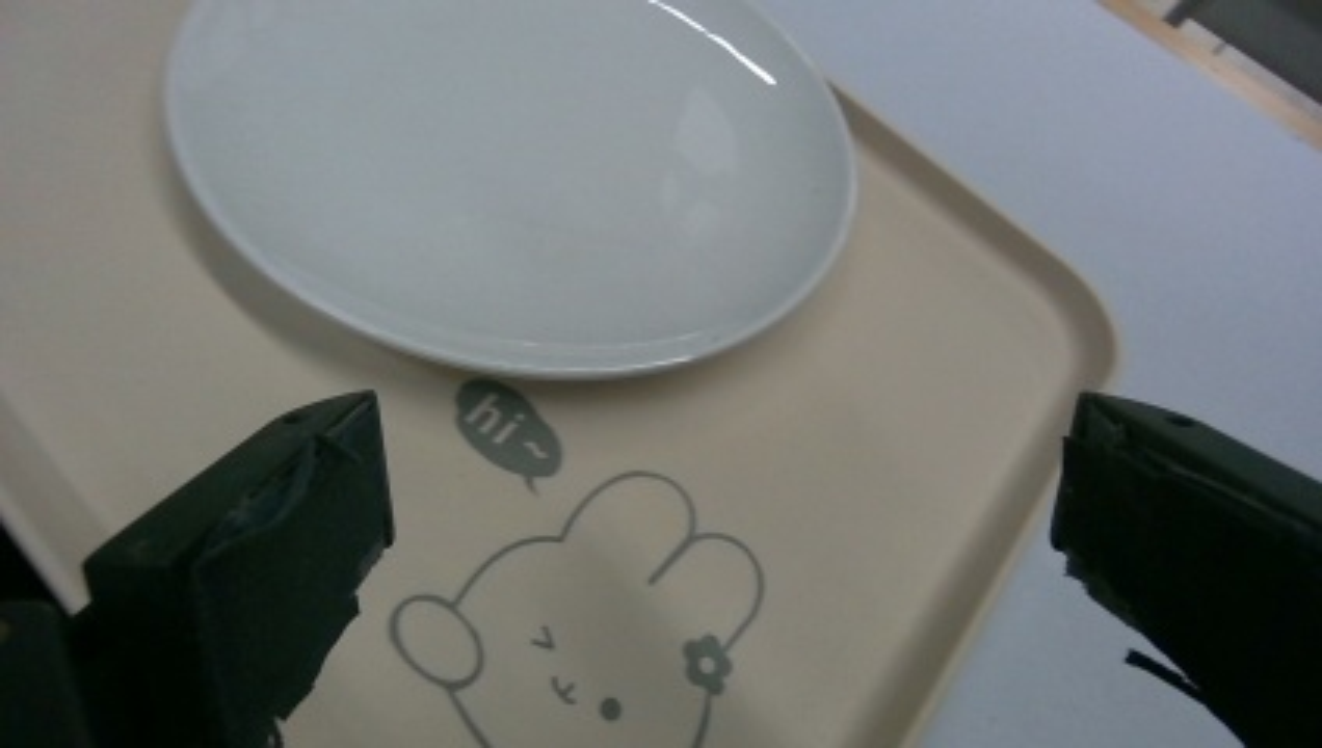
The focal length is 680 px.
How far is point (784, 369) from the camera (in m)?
0.200
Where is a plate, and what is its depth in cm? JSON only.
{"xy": [534, 179], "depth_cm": 21.4}
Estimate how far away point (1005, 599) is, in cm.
17.8
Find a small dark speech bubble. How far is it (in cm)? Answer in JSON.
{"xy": [506, 431], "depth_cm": 17.0}
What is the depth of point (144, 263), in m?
0.170
